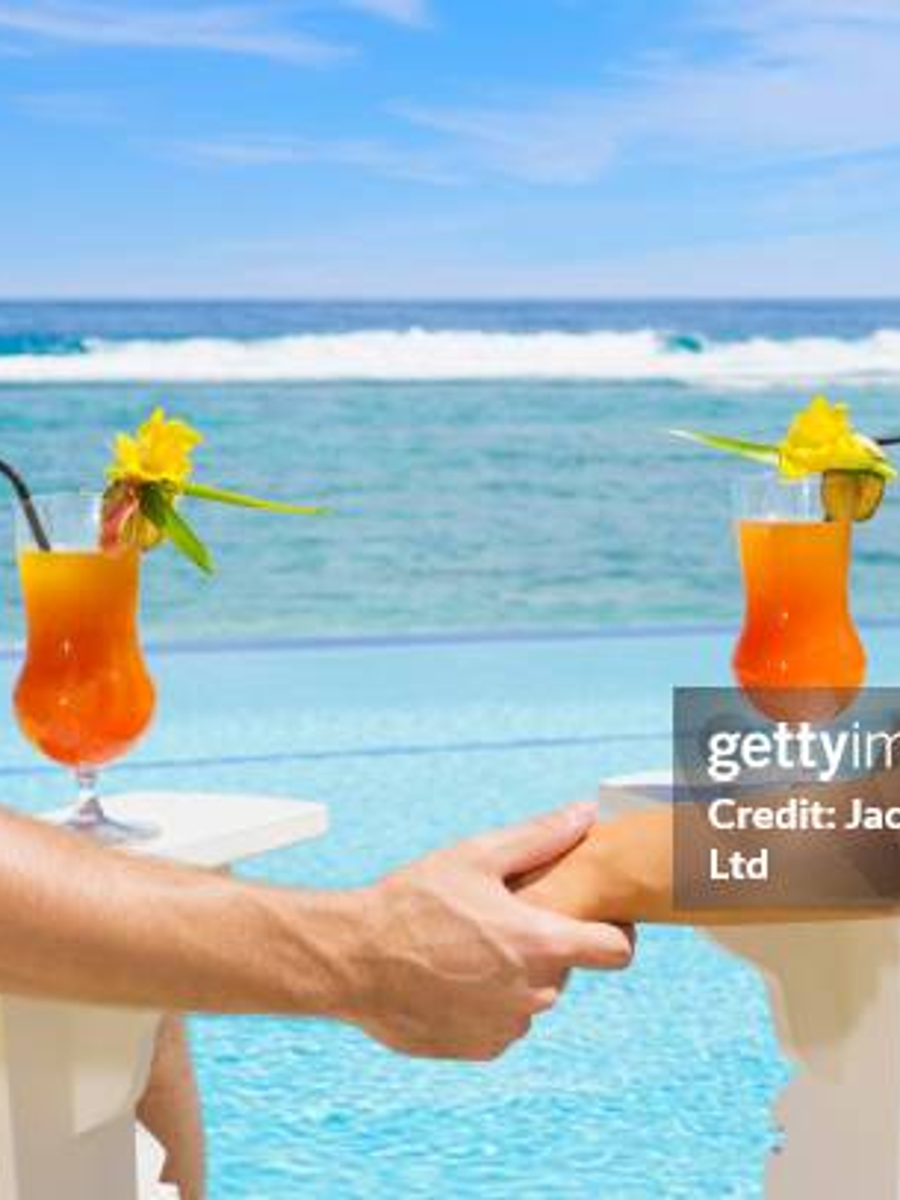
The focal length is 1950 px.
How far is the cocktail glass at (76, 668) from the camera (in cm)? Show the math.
Opposite edges: (85, 494), (85, 831)
Physical span ≈ 25.9 cm
Span in the image = 831 - 494 = 337 px
Depth = focal length * physical span / span in the image = 1950 * 25.9 / 337 = 149.9 cm
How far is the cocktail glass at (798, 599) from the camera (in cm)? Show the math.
Opposite edges: (800, 480), (798, 722)
Physical span ≈ 20.3 cm
Span in the image = sqrt((800 - 798)^2 + (722 - 480)^2) = 242 px
Depth = focal length * physical span / span in the image = 1950 * 20.3 / 242 = 163.6 cm
